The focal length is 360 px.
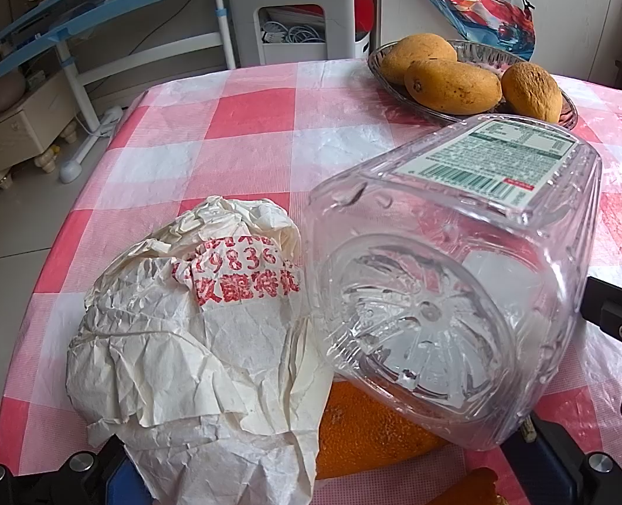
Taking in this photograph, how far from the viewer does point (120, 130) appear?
0.778ft

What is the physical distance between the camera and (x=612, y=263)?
0.13 meters

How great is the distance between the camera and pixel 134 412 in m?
0.07

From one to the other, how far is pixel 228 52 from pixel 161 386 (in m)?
1.12

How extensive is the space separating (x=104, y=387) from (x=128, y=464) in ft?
0.07

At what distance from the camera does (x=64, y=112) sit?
105.8cm

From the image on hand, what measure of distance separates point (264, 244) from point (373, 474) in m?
0.08

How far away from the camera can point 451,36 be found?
0.89 metres

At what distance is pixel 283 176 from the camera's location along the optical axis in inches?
7.23

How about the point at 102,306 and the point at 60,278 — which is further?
the point at 60,278

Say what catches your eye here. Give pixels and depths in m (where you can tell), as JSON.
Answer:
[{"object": "clear plastic bottle", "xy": [446, 285]}, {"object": "crumpled paper wrapper", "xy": [200, 367], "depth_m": 0.078}]

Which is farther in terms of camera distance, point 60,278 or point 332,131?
point 332,131

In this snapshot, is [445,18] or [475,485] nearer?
[475,485]

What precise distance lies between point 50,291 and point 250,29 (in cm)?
100.7

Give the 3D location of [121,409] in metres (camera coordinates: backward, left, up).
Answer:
(-0.075, 0.048, -0.037)

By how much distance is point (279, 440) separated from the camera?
7.6cm

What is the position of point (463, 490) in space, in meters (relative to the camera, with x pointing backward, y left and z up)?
(-0.081, -0.043, -0.068)

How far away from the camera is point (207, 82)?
0.27m
